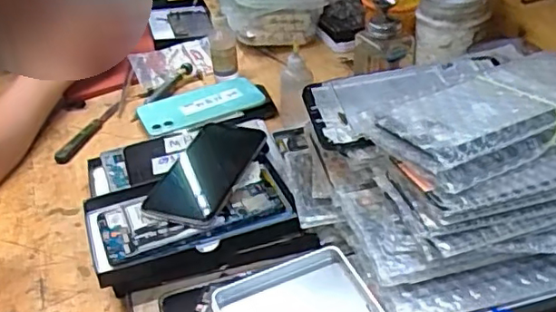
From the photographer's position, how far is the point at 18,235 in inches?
21.03

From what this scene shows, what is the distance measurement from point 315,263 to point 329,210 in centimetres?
5.5

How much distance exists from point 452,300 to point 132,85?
51.5cm

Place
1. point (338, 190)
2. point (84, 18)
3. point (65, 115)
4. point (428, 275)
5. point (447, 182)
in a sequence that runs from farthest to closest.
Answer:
point (84, 18) > point (65, 115) > point (338, 190) > point (428, 275) > point (447, 182)

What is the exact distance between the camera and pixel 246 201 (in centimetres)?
50.7

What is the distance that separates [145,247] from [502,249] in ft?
0.87

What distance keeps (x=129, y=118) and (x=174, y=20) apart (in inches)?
10.55

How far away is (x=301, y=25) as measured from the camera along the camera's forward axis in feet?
2.61

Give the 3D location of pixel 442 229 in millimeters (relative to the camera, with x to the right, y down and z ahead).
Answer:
(95, 43, 348)

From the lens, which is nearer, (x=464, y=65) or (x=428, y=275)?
(x=428, y=275)

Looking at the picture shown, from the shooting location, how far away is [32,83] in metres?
0.62

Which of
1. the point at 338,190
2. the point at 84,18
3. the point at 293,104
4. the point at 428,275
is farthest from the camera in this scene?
the point at 84,18

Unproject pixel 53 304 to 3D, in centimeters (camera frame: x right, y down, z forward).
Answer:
(-18.7, 12.3, 46.9)

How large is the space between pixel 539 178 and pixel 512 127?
35mm

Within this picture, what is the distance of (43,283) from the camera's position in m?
0.49

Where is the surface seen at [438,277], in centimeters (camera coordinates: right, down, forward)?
(10.1, 7.7, 37.6)

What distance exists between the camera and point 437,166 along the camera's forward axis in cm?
33.2

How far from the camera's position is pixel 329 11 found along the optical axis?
2.700 ft

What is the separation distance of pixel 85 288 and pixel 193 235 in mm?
105

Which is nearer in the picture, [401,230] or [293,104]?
[401,230]

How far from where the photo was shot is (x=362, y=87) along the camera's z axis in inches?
17.98

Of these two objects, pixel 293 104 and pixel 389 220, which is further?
pixel 293 104

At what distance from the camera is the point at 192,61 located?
78.6 cm
